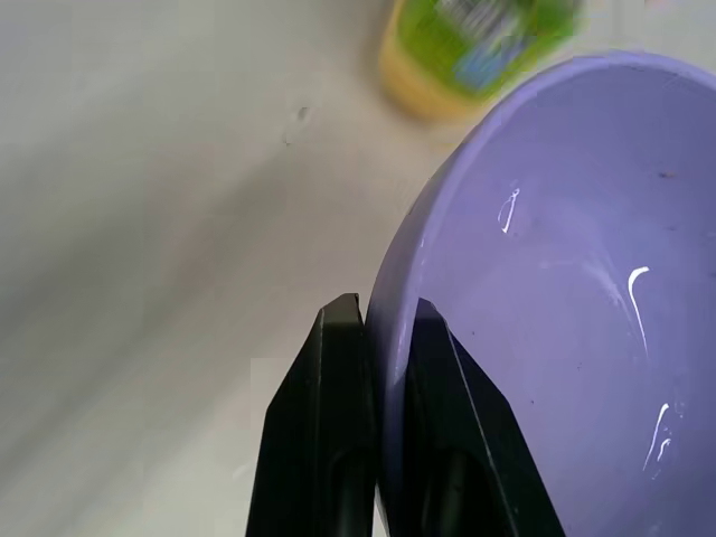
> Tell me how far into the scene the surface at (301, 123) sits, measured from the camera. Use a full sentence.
The surface at (301, 123) sits 8.7 in from the camera.
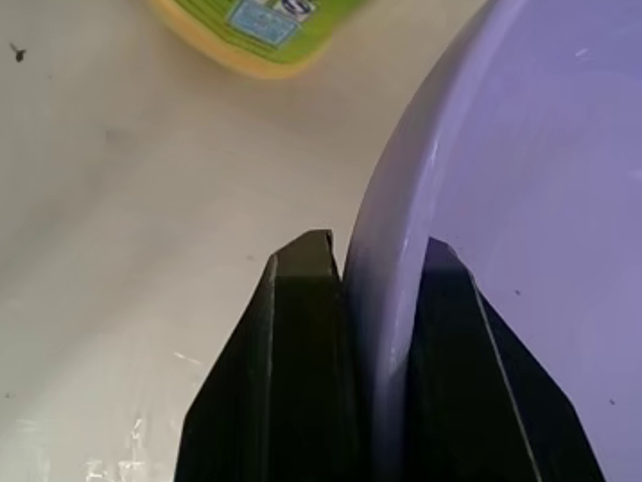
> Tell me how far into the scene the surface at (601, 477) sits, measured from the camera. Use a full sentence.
The surface at (601, 477) sits 2.4 in from the camera.
